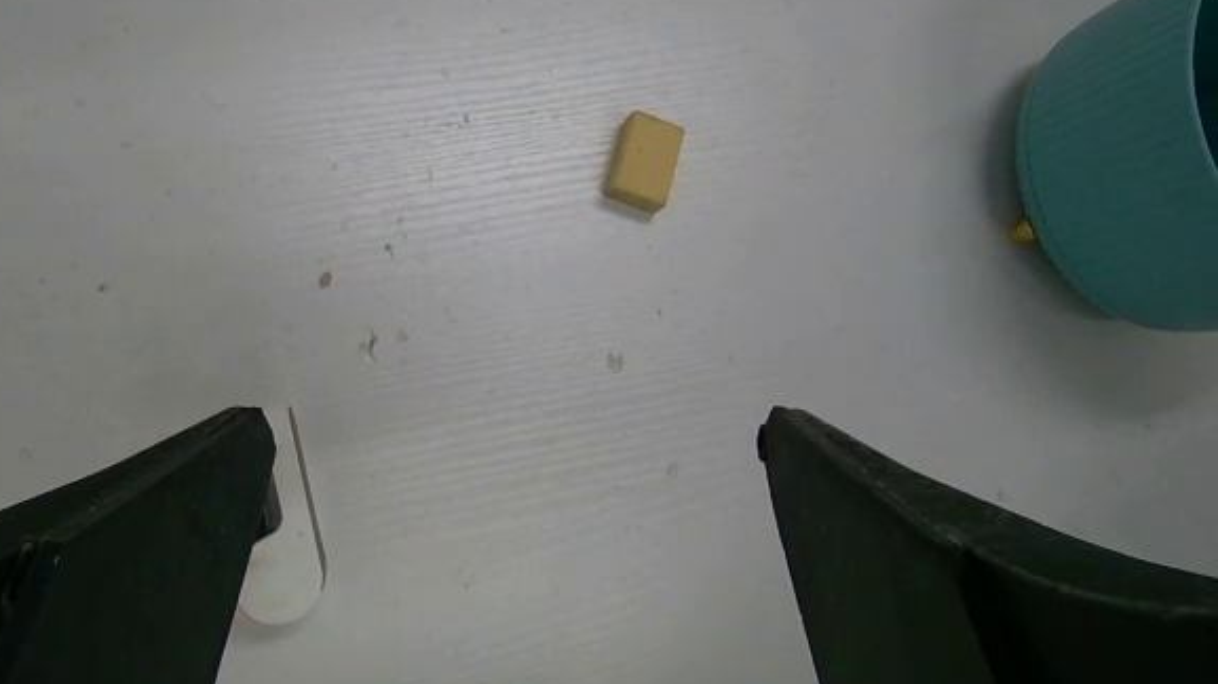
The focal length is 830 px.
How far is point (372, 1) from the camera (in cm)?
30.1
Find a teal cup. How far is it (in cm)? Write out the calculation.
Location: (1117, 131)
Edges: (1116, 3), (1116, 315)
Size in pixels = 315 - 3 = 312 px
Physical size ≈ 12.3 cm
Depth = focal length · physical size / size in pixels = 830 · 12.3 / 312 = 32.7 cm
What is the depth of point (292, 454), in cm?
25.3
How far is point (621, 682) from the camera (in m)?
0.294
